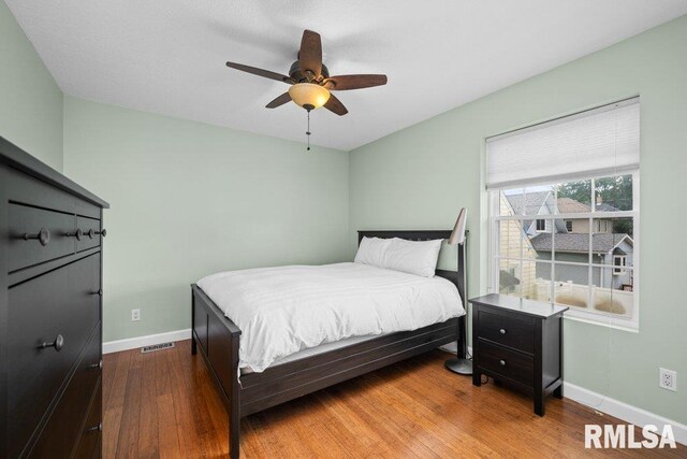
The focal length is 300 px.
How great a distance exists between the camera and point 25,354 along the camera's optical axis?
60 centimetres

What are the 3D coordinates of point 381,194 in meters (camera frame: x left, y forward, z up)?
(-0.53, 4.21, 0.49)

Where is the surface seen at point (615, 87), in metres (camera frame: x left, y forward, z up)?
(-1.90, 2.13, 0.99)

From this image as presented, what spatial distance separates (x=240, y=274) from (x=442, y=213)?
219 centimetres

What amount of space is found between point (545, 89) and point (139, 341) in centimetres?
454

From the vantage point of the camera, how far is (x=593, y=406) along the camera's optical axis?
219cm

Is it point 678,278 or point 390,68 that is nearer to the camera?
point 678,278

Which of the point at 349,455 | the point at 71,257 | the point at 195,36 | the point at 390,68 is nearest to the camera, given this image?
the point at 71,257

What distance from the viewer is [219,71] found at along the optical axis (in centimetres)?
250

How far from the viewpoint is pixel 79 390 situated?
3.34 ft

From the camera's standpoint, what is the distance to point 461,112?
315 cm

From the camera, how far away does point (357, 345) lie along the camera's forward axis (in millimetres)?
2244

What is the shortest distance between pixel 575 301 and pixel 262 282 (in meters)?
2.53

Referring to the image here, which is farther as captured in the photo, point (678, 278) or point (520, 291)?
point (520, 291)

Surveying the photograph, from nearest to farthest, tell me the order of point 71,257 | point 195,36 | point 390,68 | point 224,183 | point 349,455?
point 71,257 < point 349,455 < point 195,36 < point 390,68 < point 224,183

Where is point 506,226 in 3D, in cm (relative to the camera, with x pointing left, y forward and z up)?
(-156, 292, 3)

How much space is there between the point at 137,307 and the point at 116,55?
2404 mm

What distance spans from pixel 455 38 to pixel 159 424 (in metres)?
3.25

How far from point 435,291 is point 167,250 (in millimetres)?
2898

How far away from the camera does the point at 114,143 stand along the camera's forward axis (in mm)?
3162

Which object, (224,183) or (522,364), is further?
(224,183)

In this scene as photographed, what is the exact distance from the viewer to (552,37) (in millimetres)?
2057

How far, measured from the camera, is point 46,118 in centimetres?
250
